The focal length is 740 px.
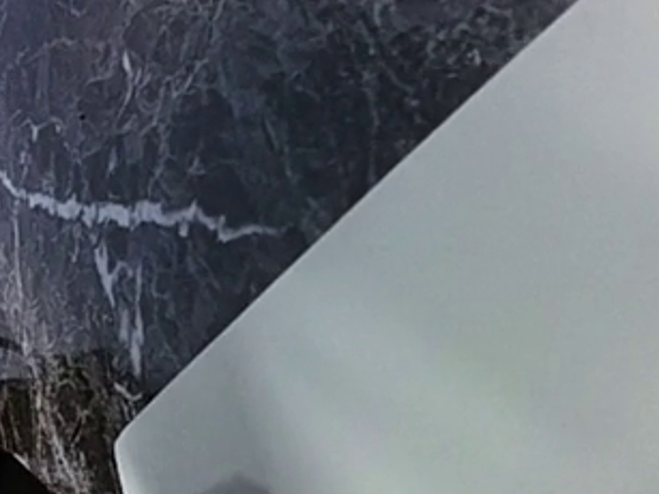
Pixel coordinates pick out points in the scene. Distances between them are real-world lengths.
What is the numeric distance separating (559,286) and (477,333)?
13mm

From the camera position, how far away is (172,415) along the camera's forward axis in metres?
0.155

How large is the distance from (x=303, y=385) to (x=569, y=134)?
0.060m

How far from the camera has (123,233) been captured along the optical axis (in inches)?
7.24

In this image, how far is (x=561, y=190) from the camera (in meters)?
0.080

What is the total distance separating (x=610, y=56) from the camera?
0.075 m

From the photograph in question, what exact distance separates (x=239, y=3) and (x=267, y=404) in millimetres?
77

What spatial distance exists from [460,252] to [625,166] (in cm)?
2.5

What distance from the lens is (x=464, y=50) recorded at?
0.093m

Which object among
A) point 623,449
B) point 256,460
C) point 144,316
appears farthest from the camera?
point 144,316

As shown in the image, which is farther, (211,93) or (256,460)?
(211,93)

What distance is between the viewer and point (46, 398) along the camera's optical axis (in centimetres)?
24.6

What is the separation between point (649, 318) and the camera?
0.071 meters

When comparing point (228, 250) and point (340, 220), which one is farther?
point (228, 250)

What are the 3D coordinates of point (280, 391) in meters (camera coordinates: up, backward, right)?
(-0.024, -0.121, -0.008)

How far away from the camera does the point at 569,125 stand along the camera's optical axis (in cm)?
7.9

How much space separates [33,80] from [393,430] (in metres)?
0.231

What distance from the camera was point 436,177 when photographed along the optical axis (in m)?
0.096

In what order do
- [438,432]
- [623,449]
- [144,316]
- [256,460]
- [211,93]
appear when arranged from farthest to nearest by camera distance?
[144,316] > [211,93] > [256,460] > [438,432] > [623,449]

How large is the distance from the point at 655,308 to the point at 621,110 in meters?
0.021

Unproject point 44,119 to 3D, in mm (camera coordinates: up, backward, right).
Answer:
(46, -253, -104)

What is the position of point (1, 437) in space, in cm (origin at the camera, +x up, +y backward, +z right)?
(-8.8, -31.7, -15.7)

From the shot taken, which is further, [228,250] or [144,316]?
[144,316]
